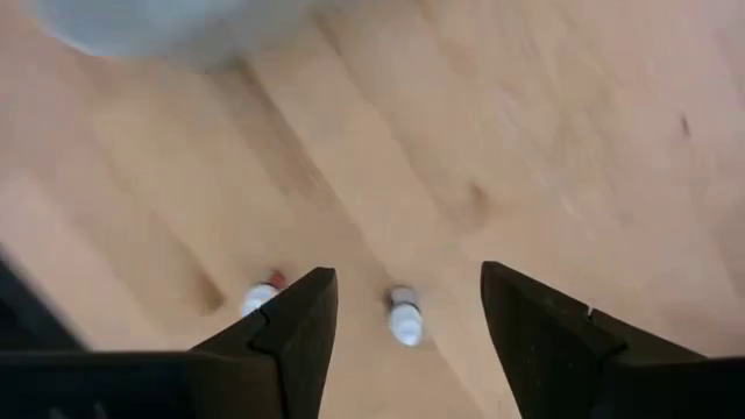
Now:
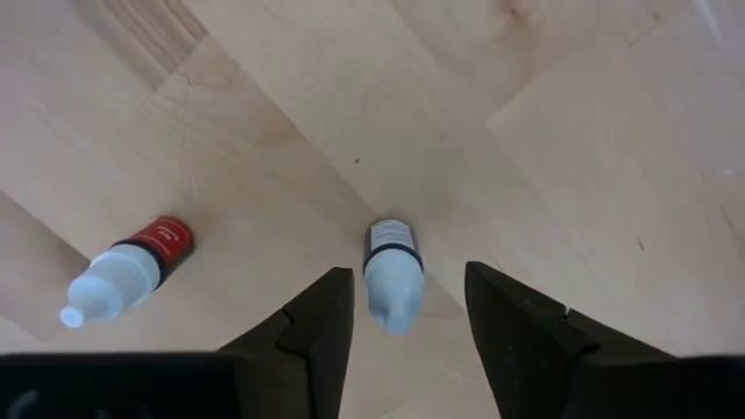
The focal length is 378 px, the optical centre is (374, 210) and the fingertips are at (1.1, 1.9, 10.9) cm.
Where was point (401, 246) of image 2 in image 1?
[412, 303]
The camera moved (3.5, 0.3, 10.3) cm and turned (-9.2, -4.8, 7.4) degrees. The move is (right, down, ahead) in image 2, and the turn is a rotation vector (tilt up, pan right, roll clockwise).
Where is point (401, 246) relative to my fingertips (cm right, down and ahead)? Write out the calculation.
In image 1: (412, 303)
Lens distortion: small
With the camera's turn undone = (412, 303) rotated by (9.2, 4.8, -7.4) degrees = (451, 234)
Disparity in x = 451 - 401 = 50 px
Pixels from centre = 451 - 374 = 77 px
Depth = (focal length * move right - pixels from centre * move ahead) / disparity = (378 * 3.5 - 77 * 10.3) / 50 = (1323 - 793.1) / 50 = 529.9 / 50 = 10.6 cm
Right of the camera = (x - centre x) * depth / focal length = (401 - 374) * 10.6 / 378 = 0.8 cm
Down from the camera = (y - centre y) * depth / focal length = (246 - 210) * 10.6 / 378 = 1.0 cm
Offset = (right, down, depth) - fingertips = (0.8, 1.0, 10.6) - (1.1, 1.9, 10.9) = (-0.3, -0.9, -0.3) cm
Between the fingers? yes
